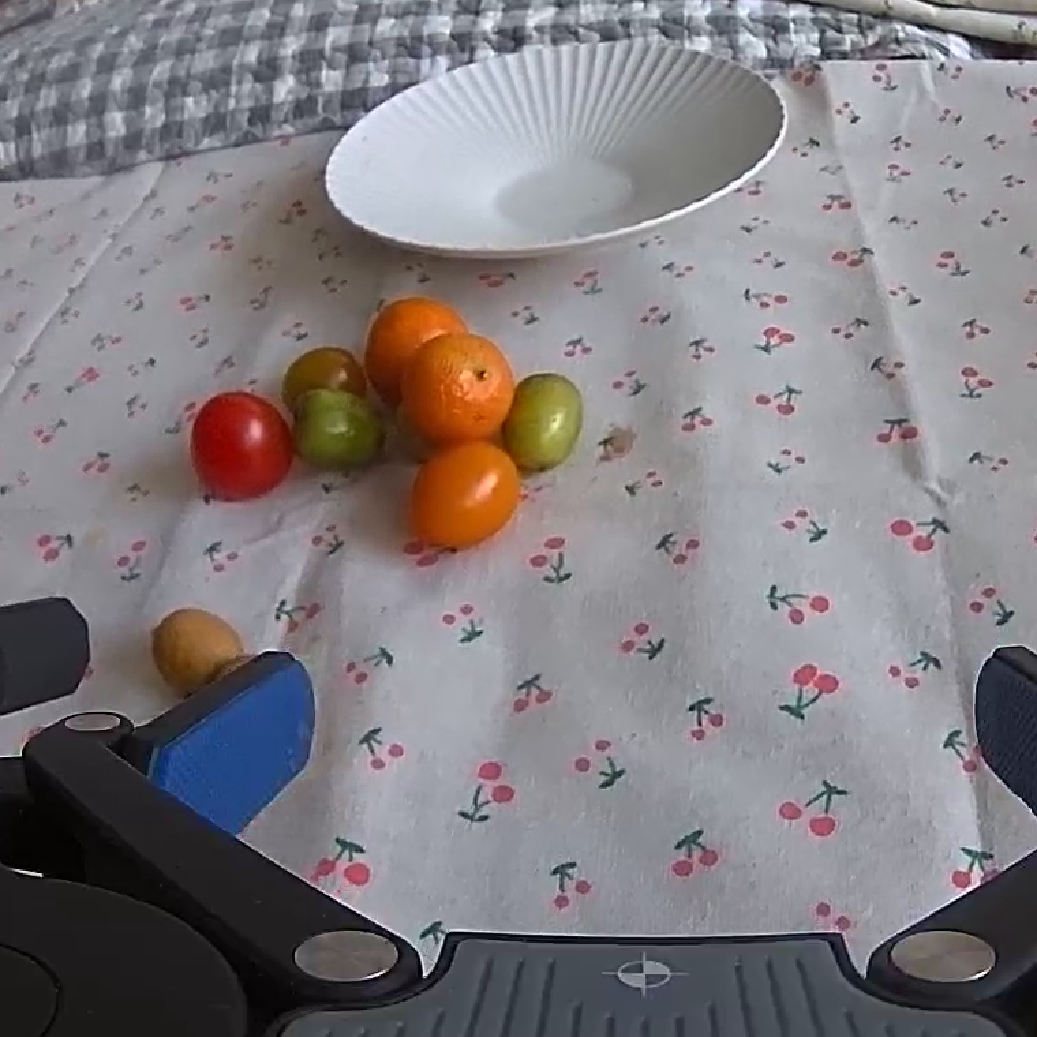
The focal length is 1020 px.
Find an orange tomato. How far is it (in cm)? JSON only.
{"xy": [467, 490], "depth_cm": 31.3}
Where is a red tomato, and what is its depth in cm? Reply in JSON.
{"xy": [239, 434], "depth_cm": 33.2}
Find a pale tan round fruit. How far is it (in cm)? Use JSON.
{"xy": [194, 643], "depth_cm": 27.3}
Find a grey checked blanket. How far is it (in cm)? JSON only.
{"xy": [262, 21], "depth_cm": 59.3}
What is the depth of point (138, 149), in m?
0.577
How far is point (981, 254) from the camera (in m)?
0.420
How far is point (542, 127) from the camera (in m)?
0.521
